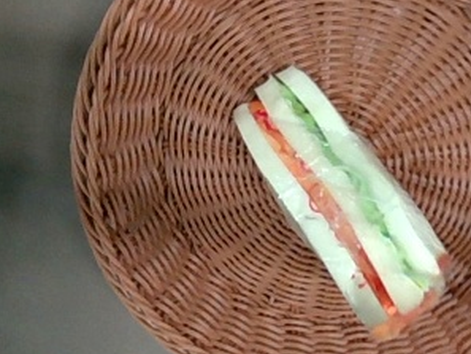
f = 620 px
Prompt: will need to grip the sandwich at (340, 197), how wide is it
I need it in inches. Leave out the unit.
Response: 2.0

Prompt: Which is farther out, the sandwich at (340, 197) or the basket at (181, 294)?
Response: basket

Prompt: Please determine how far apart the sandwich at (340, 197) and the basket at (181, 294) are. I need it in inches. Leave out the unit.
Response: 5.5

